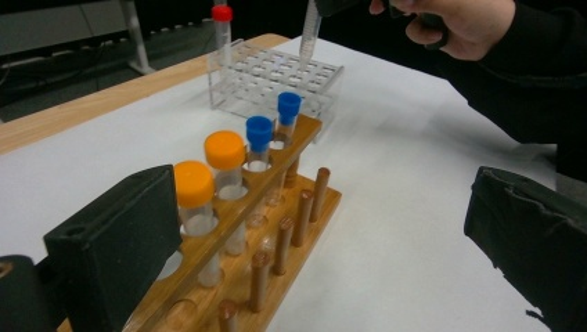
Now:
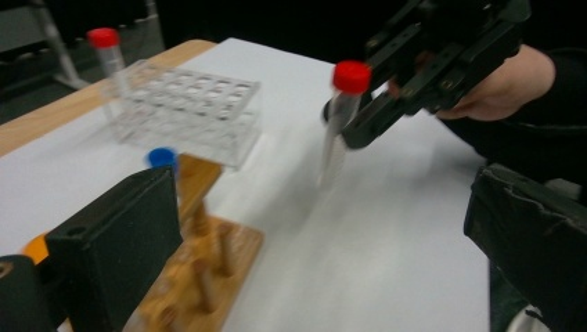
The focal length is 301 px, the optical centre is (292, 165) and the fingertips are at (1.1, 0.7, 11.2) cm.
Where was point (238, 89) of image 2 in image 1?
[324, 70]
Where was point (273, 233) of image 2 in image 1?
[349, 195]
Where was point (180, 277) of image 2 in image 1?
[272, 215]
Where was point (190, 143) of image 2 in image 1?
[275, 114]
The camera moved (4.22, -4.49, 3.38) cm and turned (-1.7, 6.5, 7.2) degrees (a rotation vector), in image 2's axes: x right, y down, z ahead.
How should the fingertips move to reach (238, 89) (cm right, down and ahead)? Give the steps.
Match in image 1: (324, 70)
Lens distortion: small
Corrected for the turn = (324, 70) rotated by (1.7, -6.5, -7.2) degrees = (277, 59)
Disparity in x = 277 - 238 = 39 px
Pixels from centre = 277 - 292 = -15 px
Depth = (focal length * move right - pixels from centre * move ahead) / disparity = (301 * 4.22 - (-15) * 3.38) / 39 = (1270.22 - (-50.7)) / 39 = 1320.92 / 39 = 33.9 cm
Right of the camera = (x - centre x) * depth / focal length = (238 - 292) * 33.9 / 301 = -6.1 cm
Down from the camera = (y - centre y) * depth / focal length = (89 - 165) * 33.9 / 301 = -8.6 cm
From the fingertips = (right, down, depth) - fingertips = (-6.1, -8.6, 33.9) - (1.1, 0.7, 11.2) = (-7.2, -9.3, 22.7) cm
Between the fingers? no
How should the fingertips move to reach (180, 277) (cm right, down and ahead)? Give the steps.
Match in image 1: (272, 215)
Lens distortion: small
Corrected for the turn = (272, 215) rotated by (1.7, -6.5, -7.2) degrees = (244, 211)
Disparity in y = 211 - 277 = -66 px
Pixels from centre = 211 - 165 = 46 px
Depth = (focal length * move down - pixels from centre * move ahead) / disparity = (301 * (-4.49) - 46 * 3.38) / (-66) = (-1351.49 - 155.48) / (-66) = -1506.97 / (-66) = 22.8 cm
Right of the camera = (x - centre x) * depth / focal length = (180 - 292) * 22.8 / 301 = -8.5 cm
Down from the camera = (y - centre y) * depth / focal length = (277 - 165) * 22.8 / 301 = 8.5 cm
From the fingertips = (right, down, depth) - fingertips = (-8.5, 8.5, 22.8) - (1.1, 0.7, 11.2) = (-9.6, 7.8, 11.6) cm
Between the fingers? no
